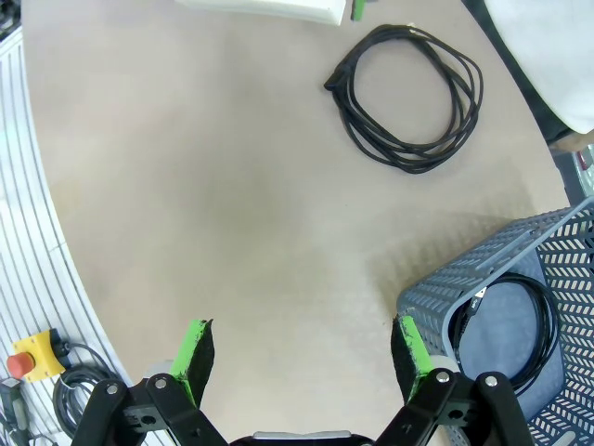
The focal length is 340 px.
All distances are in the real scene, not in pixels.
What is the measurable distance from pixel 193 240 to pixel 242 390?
166mm

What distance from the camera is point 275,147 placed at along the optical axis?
0.334m

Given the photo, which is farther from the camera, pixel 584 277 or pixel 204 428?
pixel 584 277

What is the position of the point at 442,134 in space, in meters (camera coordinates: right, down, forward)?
(0.164, -0.110, 0.347)

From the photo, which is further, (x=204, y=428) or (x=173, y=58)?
(x=173, y=58)

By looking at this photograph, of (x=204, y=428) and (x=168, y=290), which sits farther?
(x=168, y=290)

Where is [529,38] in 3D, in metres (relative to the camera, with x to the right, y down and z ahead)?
(0.302, -0.250, 0.309)

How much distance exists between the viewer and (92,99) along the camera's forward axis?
0.322 meters

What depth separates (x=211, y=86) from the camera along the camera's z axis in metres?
0.332

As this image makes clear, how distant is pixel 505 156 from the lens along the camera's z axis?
352 mm

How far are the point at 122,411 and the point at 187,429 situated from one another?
0.078ft

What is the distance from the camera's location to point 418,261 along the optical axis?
340mm

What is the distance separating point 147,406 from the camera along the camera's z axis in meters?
0.081

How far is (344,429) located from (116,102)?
0.450 m

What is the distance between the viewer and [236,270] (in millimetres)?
328

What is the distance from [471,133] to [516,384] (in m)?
0.323

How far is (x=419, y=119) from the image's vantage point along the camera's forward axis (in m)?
0.345

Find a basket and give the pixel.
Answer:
(464, 269)
